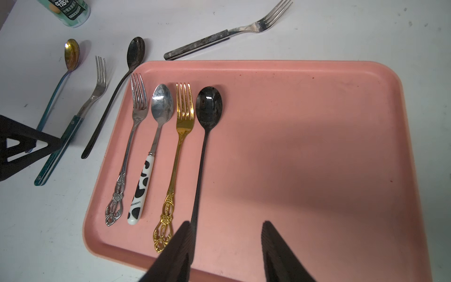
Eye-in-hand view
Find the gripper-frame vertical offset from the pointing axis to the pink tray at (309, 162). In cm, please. In the end effector's frame, the vertical correction needed to align with the pink tray at (309, 162) is 2.3 cm down.
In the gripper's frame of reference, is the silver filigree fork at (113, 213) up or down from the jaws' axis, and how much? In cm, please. In the end effector's frame, the vertical correction needed to align with the silver filigree fork at (113, 213) is 9.4 cm down.
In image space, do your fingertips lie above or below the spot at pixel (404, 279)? In the picture, the fingertips are above the spot at pixel (404, 279).
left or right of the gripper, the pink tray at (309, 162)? Right, judging by the image.
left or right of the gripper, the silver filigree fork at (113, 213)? Left, judging by the image.
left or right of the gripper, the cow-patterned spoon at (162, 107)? Left, judging by the image.
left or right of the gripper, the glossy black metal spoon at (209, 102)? Left, judging by the image.
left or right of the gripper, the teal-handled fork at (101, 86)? Left, judging by the image.
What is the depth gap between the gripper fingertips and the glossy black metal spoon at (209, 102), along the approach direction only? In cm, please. Looks like 15.3 cm.
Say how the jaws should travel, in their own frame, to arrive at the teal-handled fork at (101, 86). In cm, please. The TCP reaches the teal-handled fork at (101, 86) after a tool-frame translation of 22.9 cm to the left, 4.0 cm up and 23.3 cm forward.
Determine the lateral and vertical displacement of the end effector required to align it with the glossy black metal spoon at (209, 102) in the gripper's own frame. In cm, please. The gripper should go 2.4 cm to the left and 3.3 cm up.
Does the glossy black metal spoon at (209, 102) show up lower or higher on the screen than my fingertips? In the photo, the glossy black metal spoon at (209, 102) appears higher than the fingertips.
